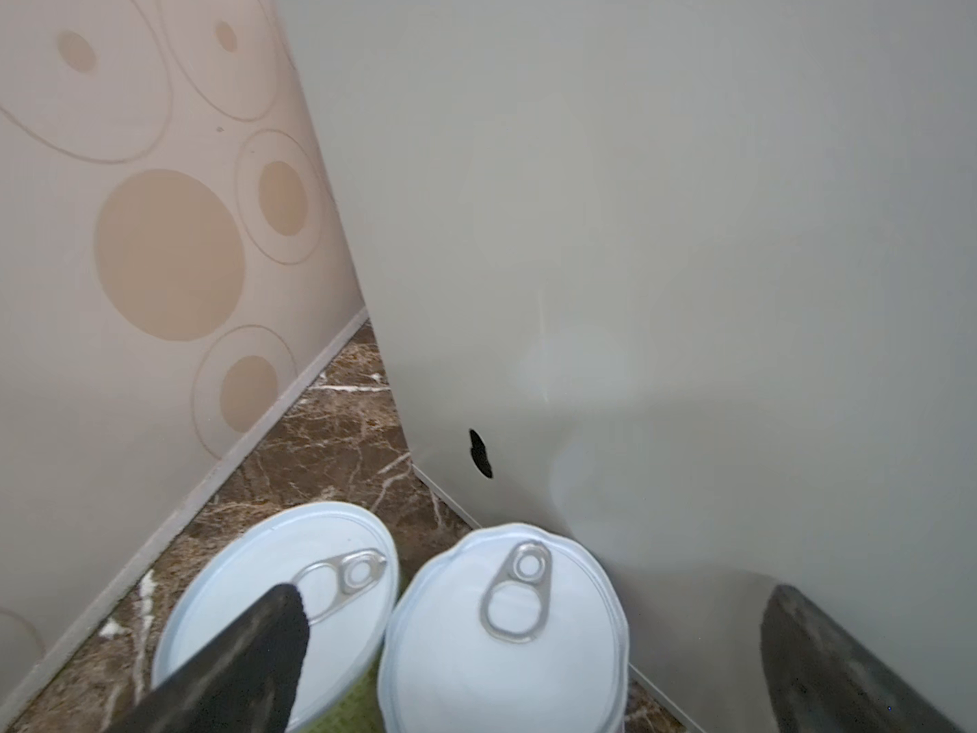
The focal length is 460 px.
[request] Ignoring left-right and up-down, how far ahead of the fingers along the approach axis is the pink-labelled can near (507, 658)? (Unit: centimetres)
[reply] 2.2 centimetres
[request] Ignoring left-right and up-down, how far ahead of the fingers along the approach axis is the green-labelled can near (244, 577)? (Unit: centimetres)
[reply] 5.1 centimetres
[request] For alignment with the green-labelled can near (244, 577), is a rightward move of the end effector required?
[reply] No
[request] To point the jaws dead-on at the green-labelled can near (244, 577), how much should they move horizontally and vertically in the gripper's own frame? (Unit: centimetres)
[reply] Left by 10.1 centimetres, then down by 5.2 centimetres
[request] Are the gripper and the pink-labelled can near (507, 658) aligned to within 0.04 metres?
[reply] No
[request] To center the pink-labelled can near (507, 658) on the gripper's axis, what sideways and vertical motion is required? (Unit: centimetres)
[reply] Left by 0.7 centimetres, then down by 5.0 centimetres
